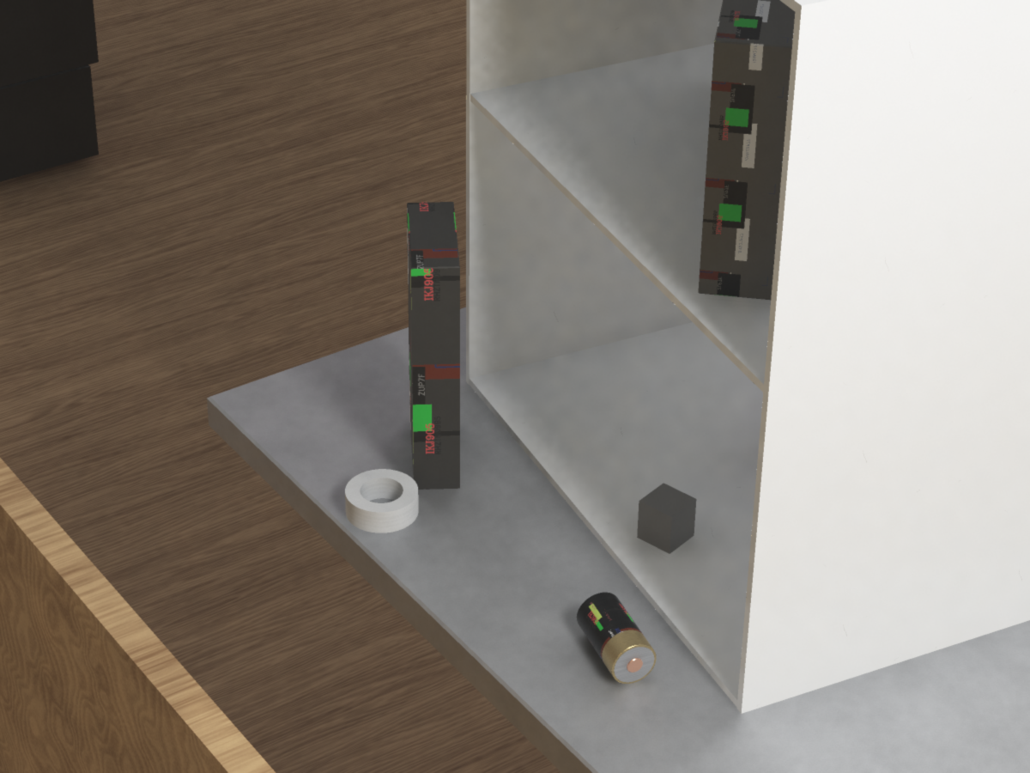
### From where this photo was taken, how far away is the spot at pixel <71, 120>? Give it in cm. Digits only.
342

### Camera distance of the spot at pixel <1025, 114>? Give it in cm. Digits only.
145

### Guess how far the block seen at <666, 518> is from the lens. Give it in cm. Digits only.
173

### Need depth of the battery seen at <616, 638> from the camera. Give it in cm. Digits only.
163

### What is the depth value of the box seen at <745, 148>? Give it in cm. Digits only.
150

